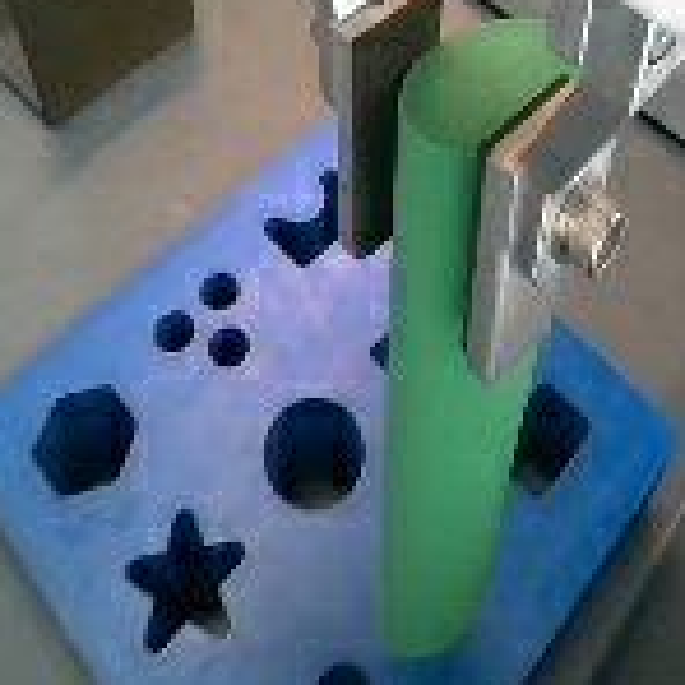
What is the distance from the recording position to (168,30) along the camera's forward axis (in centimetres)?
52.4

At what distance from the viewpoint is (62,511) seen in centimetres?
29.7

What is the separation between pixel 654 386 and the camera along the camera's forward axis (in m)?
0.39

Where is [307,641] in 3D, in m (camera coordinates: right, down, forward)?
(-0.013, 0.085, 0.270)

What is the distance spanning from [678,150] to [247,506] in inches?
13.79

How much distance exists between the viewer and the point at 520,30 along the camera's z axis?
15.1 cm

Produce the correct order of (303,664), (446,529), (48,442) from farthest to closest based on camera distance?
(48,442) → (303,664) → (446,529)

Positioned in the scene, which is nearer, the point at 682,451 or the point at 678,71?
the point at 682,451

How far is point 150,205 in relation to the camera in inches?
17.83

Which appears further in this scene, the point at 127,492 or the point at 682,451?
the point at 682,451

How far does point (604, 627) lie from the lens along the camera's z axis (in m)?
0.32

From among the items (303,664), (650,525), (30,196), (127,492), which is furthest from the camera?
(30,196)

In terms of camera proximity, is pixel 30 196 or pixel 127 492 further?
pixel 30 196

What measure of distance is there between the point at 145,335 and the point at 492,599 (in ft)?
0.59

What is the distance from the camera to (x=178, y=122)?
49.0cm

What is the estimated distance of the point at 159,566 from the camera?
29.3 cm

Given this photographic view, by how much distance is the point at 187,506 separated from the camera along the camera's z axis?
0.30 meters

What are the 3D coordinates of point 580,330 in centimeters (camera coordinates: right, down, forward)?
(13.5, -0.5, 40.4)

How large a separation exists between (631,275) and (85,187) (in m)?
0.33

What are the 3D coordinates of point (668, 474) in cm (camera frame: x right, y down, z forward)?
(16.8, 5.1, 36.0)

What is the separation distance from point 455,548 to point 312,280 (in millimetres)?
171

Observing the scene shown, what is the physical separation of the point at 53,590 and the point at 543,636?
0.621 feet

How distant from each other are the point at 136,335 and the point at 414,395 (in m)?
0.20
